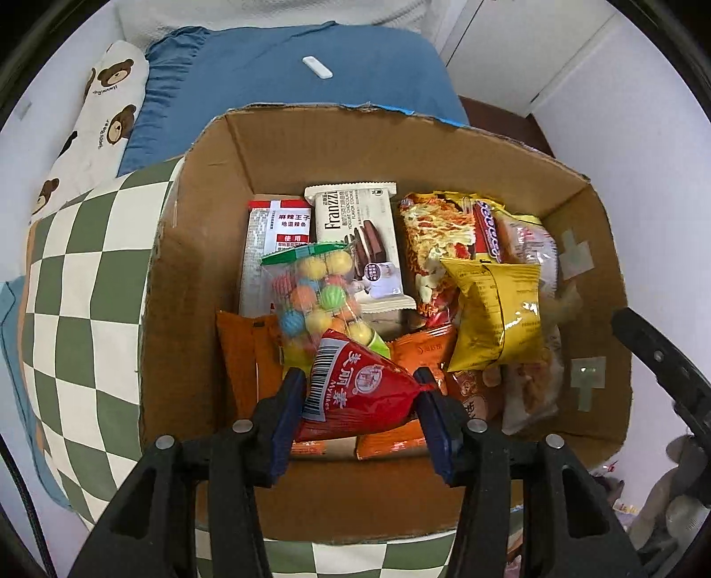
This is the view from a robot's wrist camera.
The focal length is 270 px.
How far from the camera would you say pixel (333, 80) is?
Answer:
Around 26.4 in.
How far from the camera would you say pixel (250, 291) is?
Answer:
Around 8.0 in.
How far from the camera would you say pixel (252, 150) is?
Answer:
Around 6.9 in.
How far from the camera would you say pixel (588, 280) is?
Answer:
Around 7.3 in.
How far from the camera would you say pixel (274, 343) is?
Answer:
Around 7.3 in.
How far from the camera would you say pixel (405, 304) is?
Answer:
Around 7.9 in.
